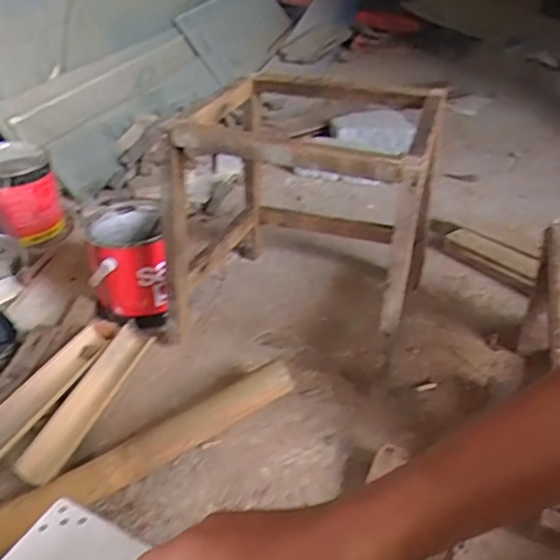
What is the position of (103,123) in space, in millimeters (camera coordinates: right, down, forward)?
(-437, -388, 1413)

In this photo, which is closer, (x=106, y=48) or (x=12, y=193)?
(x=12, y=193)

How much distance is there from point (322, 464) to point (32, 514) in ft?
1.091

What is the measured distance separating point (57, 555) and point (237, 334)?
0.492 m

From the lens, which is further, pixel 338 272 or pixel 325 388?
pixel 338 272

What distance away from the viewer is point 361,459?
69.7cm

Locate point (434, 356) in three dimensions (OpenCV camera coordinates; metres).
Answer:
(0.232, 0.115, 0.854)

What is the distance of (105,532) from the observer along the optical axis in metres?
0.437

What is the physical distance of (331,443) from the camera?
72.1 cm

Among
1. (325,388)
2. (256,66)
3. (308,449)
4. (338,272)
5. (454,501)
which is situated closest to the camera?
(454,501)

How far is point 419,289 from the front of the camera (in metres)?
0.969

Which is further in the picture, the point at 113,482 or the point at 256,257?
the point at 256,257

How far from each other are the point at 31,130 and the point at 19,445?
2.412 ft

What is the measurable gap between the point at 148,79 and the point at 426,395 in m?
1.154

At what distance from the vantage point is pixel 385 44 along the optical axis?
2303mm

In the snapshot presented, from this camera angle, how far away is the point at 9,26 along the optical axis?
47.85 inches

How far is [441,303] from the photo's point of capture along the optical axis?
0.965 meters

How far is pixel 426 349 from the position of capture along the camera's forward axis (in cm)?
86.3

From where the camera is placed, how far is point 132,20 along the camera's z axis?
1.604 m

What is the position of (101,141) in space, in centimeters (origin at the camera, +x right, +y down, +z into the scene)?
(-42.7, -33.0, 135.7)

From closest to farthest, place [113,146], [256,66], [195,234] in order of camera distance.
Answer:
[195,234]
[113,146]
[256,66]

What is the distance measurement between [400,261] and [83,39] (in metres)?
1.179

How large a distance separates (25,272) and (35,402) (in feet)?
1.125
